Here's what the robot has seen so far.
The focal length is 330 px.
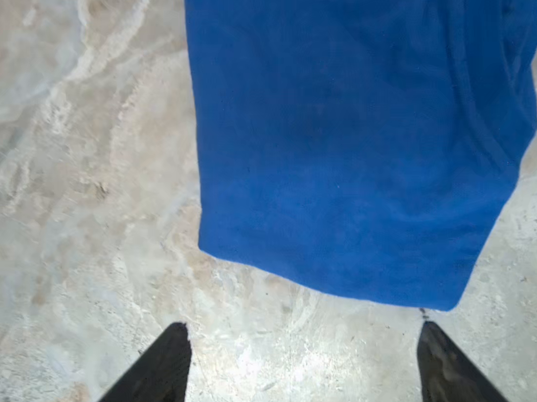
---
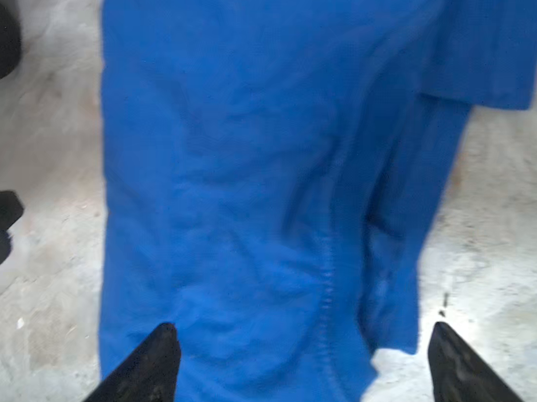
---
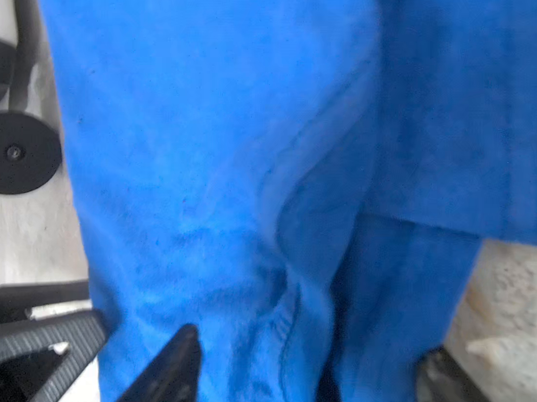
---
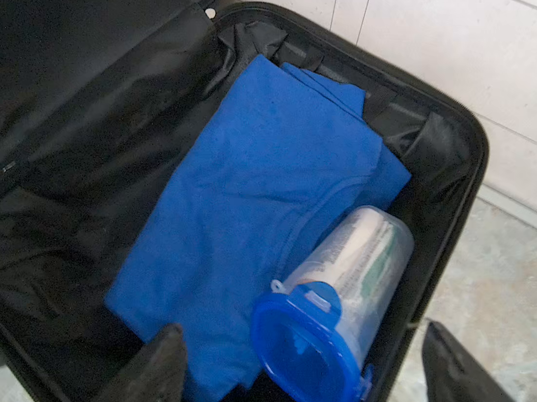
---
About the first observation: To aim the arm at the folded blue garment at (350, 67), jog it three centimetres to the right and five centimetres up.
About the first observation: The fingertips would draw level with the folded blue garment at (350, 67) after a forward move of ten centimetres.
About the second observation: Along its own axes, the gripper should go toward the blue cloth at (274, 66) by one centimetre to the left and five centimetres up.
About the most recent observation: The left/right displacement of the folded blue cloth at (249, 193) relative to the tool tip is four centimetres to the left.
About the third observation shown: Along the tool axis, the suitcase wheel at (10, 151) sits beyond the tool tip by sixteen centimetres.
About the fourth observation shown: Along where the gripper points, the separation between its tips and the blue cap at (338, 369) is seven centimetres.
